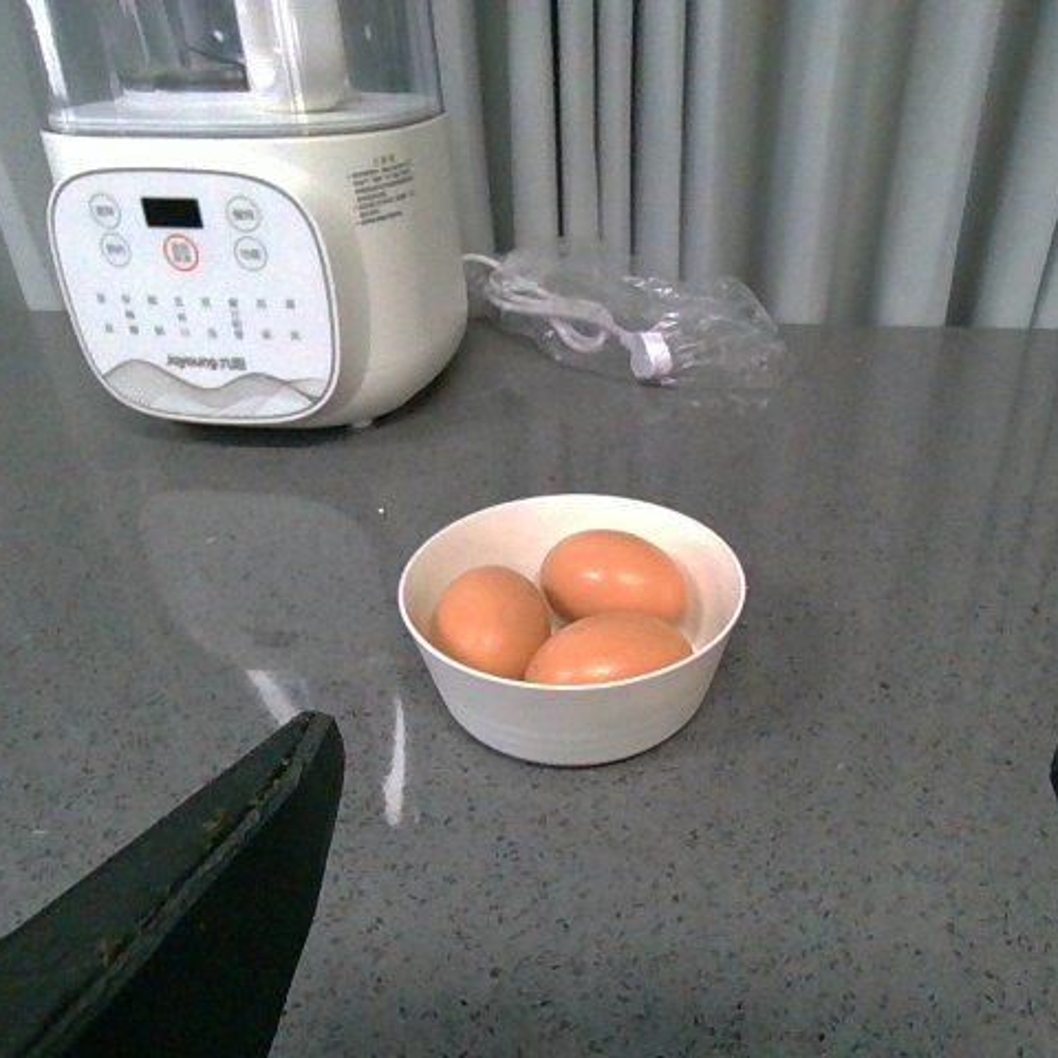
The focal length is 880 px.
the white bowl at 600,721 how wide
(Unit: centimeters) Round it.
11 cm wide.
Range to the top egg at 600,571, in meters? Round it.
I'd estimate 0.32 m.
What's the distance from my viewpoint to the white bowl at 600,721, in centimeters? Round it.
Depth: 27 cm.
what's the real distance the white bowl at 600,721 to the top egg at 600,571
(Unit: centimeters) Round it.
Approximately 7 cm.
